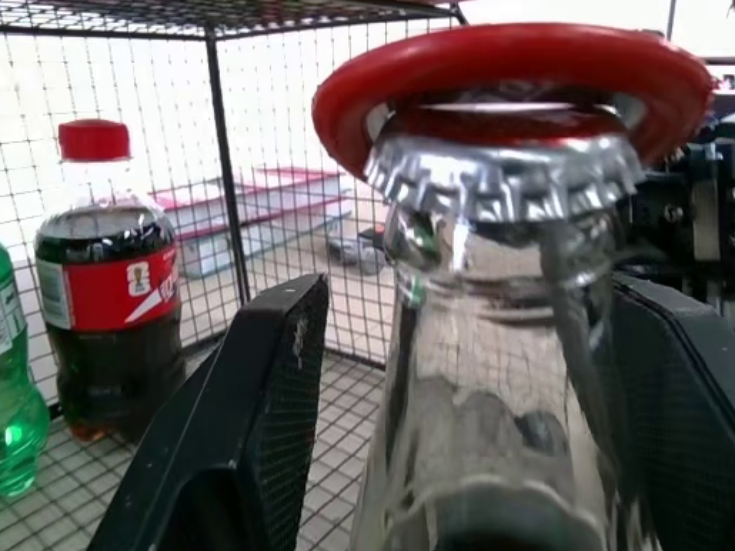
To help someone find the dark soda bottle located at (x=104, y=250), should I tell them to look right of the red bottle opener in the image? no
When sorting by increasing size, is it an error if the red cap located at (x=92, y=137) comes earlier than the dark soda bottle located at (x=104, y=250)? no
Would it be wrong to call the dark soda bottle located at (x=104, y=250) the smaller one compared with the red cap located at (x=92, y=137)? yes
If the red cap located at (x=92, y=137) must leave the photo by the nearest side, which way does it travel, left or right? left
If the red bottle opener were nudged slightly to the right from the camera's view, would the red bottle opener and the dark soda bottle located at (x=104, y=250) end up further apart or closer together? further apart
